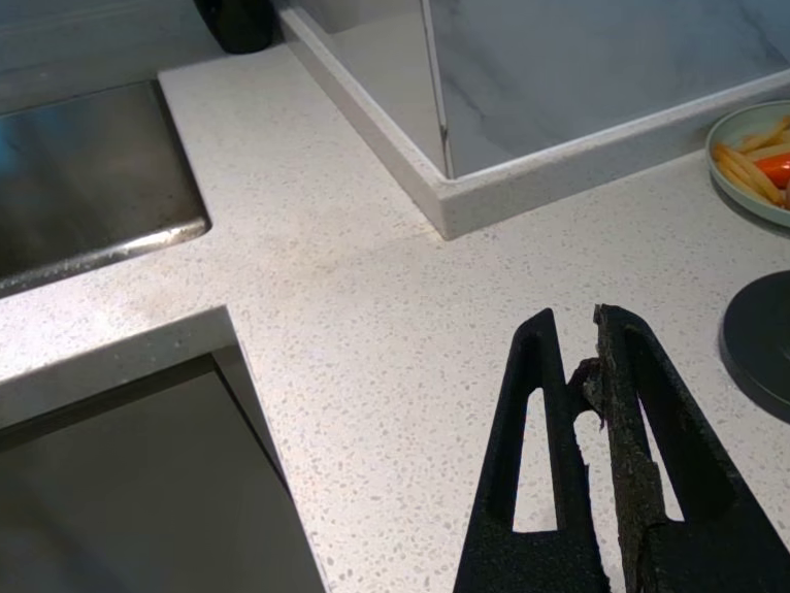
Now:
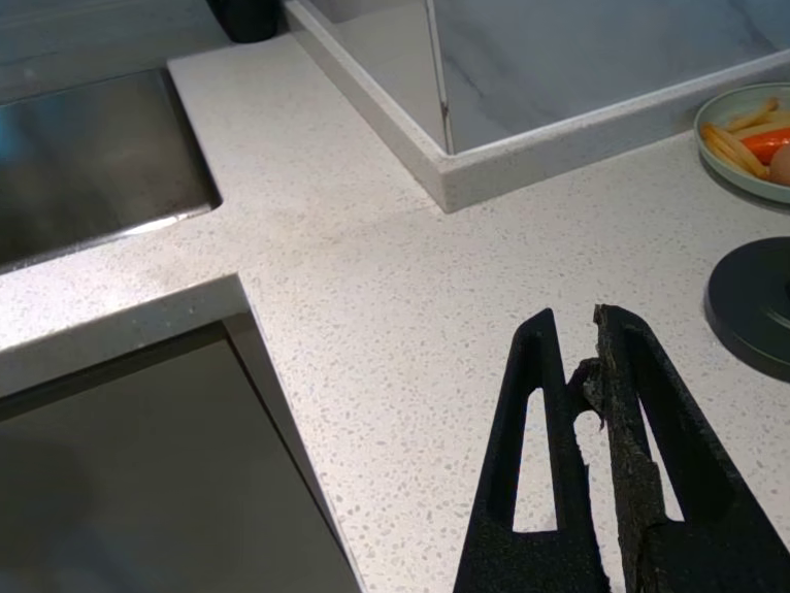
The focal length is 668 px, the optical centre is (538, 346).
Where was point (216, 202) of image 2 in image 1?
[206, 225]
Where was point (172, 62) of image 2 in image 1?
[163, 74]
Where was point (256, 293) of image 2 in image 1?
[245, 327]
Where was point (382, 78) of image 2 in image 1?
[379, 96]
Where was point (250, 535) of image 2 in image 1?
[243, 566]
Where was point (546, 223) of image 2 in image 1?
[550, 251]
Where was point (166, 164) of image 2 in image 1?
[157, 179]
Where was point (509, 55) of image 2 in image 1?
[513, 75]
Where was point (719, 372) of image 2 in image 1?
[736, 419]
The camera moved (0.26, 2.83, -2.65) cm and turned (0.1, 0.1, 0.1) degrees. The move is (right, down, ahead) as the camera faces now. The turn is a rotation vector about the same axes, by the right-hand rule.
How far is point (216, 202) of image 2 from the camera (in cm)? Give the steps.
Same point in image 1: (206, 225)
Lens distortion: small
With the camera's turn undone = (206, 225) rotated by (-0.1, -0.1, -0.1) degrees = (204, 227)
Disparity in y = 227 − 202 = 25 px
Pixels from centre = 227 − 346 = -119 px
Depth = (focal length × move down − pixels from centre × move ahead) ÷ disparity = (668 × 2.83 − (-119) × (-2.65)) ÷ 25 = (1890.44 − 315.35) ÷ 25 = 1575.09 ÷ 25 = 63.0 cm
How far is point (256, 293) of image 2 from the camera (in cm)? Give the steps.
Same point in image 1: (245, 327)
Lens distortion: small
With the camera's turn undone = (245, 327) rotated by (-0.1, -0.1, -0.1) degrees = (244, 329)
Disparity in y = 329 − 293 = 36 px
Pixels from centre = 329 − 346 = -17 px
Depth = (focal length × move down − pixels from centre × move ahead) ÷ disparity = (668 × 2.83 − (-17) × (-2.65)) ÷ 36 = (1890.44 − 45.05) ÷ 36 = 1845.39 ÷ 36 = 51.3 cm
